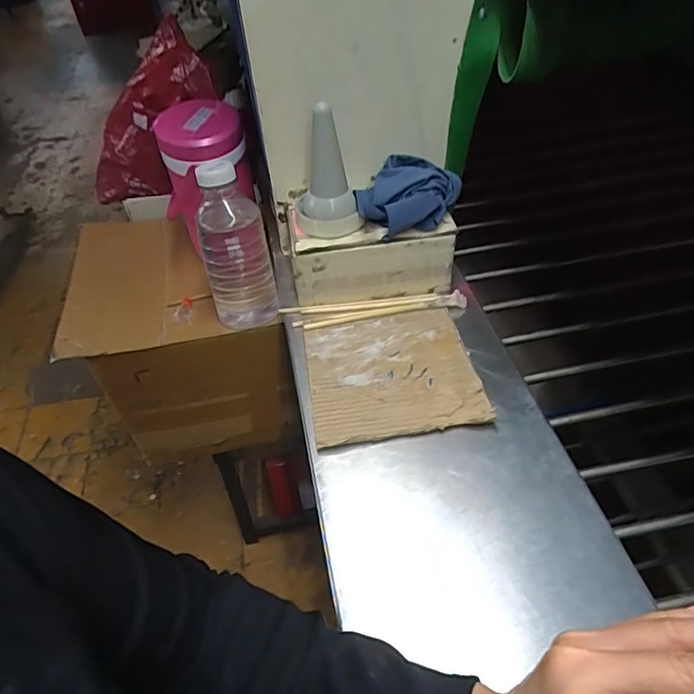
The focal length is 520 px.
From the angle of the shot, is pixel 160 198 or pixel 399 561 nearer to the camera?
pixel 399 561

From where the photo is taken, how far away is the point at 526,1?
538 mm

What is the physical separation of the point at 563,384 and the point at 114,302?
0.759m

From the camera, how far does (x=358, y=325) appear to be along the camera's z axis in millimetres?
619

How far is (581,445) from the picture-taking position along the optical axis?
2.758 feet

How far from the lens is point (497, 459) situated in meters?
0.488

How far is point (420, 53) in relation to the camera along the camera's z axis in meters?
0.608

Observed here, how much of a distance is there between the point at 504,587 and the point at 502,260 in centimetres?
49.4

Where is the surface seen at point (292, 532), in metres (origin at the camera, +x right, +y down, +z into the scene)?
(-0.132, 0.451, 1.271)

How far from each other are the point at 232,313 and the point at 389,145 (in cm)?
33.0

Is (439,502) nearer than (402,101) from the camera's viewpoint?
Yes

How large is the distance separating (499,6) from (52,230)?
7.967 ft

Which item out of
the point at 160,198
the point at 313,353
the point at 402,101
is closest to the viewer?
the point at 313,353

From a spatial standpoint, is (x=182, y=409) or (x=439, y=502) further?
(x=182, y=409)

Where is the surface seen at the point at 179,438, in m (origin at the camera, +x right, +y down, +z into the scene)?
(-0.288, 0.157, 0.900)

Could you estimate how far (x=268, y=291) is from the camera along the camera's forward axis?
0.762m

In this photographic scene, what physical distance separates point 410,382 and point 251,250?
29.4 centimetres

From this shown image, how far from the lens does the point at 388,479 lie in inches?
18.88

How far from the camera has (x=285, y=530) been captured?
4.159 feet

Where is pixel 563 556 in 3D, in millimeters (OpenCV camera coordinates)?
(175, 170, 422)

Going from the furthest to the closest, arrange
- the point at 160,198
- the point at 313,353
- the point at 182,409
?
the point at 160,198 > the point at 182,409 > the point at 313,353

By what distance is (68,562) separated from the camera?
0.679ft

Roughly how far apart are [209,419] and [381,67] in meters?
0.593
